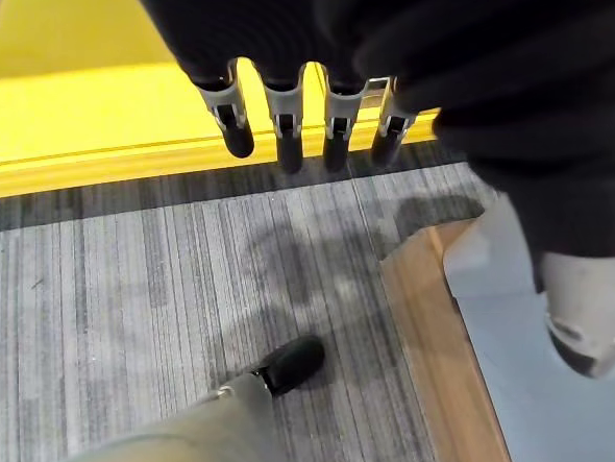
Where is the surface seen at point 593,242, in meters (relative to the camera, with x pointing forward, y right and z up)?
(0.066, 0.058, -0.002)

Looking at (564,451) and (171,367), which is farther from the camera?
(171,367)

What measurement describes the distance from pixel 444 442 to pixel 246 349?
1.106ft

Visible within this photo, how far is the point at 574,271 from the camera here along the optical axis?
0.239 ft

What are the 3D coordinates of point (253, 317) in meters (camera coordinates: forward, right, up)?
(0.547, -0.091, -0.148)

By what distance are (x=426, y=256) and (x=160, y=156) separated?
1.183ft

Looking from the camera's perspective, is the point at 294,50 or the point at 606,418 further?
the point at 606,418

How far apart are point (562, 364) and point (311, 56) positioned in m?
0.320

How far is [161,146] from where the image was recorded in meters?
0.400

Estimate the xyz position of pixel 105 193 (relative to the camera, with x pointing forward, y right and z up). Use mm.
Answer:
(598, -363, 66)

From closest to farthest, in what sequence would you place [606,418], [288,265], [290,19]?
[290,19] < [606,418] < [288,265]

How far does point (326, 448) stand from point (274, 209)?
41.1 centimetres

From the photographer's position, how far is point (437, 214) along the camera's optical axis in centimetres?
63.3

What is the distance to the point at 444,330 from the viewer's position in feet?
1.369

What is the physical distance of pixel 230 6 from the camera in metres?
0.063

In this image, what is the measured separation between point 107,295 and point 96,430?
0.204 m

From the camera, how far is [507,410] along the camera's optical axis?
337 mm

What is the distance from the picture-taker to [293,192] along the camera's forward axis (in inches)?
24.75

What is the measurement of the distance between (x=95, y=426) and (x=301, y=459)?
0.318m

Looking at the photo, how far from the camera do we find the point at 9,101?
400mm

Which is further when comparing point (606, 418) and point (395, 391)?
point (395, 391)

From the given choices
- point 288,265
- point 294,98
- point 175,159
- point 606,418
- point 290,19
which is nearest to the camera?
point 290,19

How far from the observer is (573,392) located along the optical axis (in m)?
0.256
